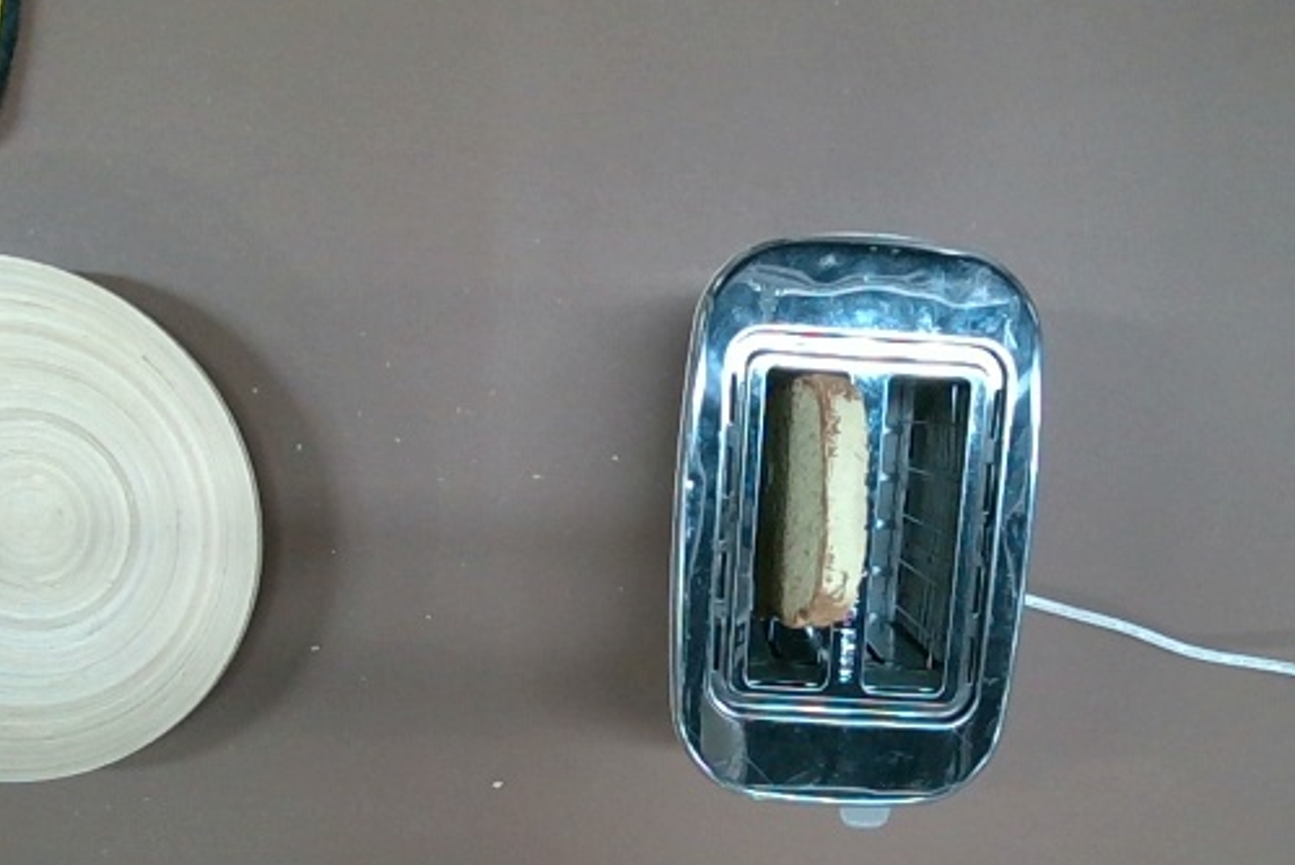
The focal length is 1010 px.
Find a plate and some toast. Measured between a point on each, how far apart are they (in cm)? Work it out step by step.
Plate: at (42, 515), depth ≈ 59.5 cm
Toast: at (813, 500), depth ≈ 41.2 cm
Gap in the image plane ≈ 44.2 cm
Depth gap = 59.5 - 41.2 = 18.3 cm
Total distance = sqrt(gap in the image plane^2 + depth gap^2) = sqrt(44.2^2 + 18.3^2) = 47.8 cm
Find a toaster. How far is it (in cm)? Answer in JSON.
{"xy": [1016, 546], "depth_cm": 44.2}
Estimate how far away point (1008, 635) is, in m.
0.448
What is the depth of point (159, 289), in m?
0.590
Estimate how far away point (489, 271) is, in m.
0.589
